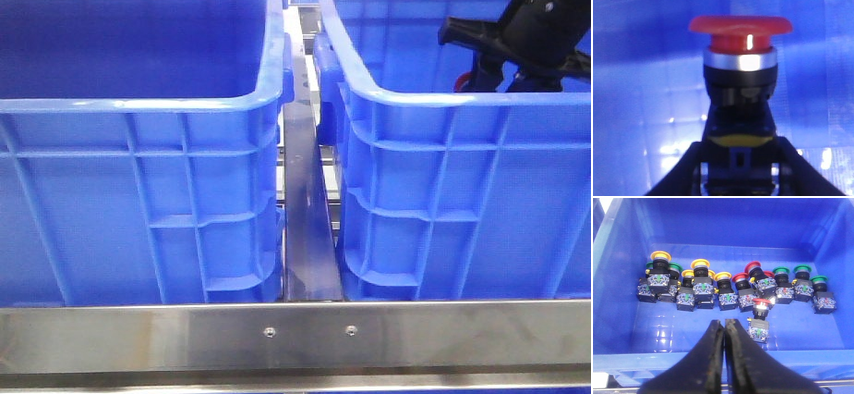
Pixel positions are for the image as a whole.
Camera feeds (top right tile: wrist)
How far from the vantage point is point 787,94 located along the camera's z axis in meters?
0.170

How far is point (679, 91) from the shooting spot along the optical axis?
191 millimetres

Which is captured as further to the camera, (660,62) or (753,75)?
(660,62)

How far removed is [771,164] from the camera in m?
0.094

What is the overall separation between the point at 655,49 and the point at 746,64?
116 mm

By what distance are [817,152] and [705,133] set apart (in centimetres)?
9.8

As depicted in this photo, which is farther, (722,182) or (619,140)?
(619,140)

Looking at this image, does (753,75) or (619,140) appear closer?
(753,75)

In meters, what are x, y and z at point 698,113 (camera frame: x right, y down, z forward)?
(-0.017, 0.011, 0.189)

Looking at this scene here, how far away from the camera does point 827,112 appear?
0.165m

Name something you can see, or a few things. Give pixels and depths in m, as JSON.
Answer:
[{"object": "red push button", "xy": [740, 31], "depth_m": 0.088}]

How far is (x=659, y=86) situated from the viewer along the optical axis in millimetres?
195

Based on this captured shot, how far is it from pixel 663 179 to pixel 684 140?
0.109 meters

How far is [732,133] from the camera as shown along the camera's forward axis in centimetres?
9.6

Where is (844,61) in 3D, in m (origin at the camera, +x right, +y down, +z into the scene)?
(0.070, -0.022, 0.159)

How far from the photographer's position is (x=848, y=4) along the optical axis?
15.4 centimetres

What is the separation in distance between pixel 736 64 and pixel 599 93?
151 millimetres

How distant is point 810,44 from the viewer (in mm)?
163
